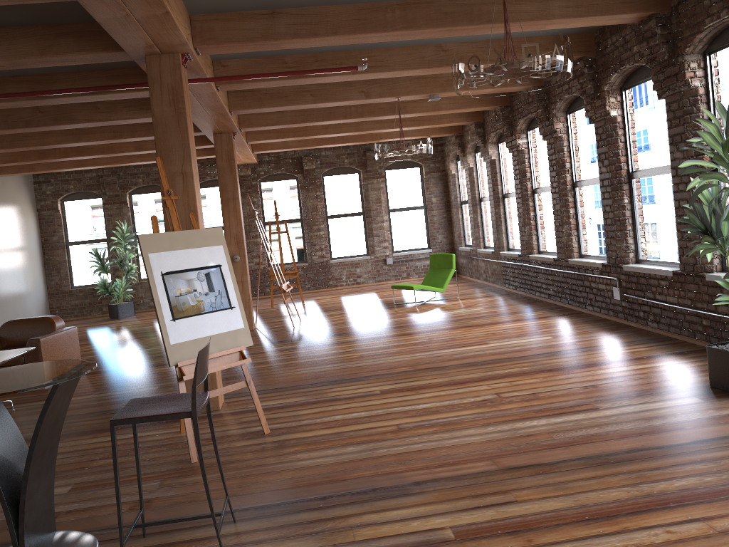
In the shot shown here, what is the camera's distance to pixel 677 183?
6.08m

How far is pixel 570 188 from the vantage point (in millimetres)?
8680

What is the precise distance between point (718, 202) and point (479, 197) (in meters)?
8.26

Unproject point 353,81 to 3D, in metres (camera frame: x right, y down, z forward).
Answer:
(-0.15, -2.18, 8.45)

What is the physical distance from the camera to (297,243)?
585 inches

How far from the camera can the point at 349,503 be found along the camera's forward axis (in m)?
3.36

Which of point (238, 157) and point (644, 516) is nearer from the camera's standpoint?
point (644, 516)

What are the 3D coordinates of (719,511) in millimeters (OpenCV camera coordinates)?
(1626, 1221, 2889)

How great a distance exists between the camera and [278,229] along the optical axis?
12.9m

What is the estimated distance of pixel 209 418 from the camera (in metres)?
3.25

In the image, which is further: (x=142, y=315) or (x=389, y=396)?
(x=142, y=315)

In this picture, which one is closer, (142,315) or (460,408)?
(460,408)

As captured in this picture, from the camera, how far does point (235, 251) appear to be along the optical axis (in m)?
9.78

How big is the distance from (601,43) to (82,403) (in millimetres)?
6731

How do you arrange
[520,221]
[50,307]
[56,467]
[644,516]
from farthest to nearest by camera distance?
[50,307] → [520,221] → [56,467] → [644,516]

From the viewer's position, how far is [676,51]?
580 centimetres

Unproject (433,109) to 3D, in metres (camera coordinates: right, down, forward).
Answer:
(1.11, -2.15, 10.06)

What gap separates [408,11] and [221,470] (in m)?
4.12

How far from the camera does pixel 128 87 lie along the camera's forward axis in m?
6.10

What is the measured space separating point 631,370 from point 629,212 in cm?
250

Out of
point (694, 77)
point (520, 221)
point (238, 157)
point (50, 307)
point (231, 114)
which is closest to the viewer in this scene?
point (694, 77)

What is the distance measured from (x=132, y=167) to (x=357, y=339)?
27.9ft

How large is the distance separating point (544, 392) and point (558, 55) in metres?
2.58
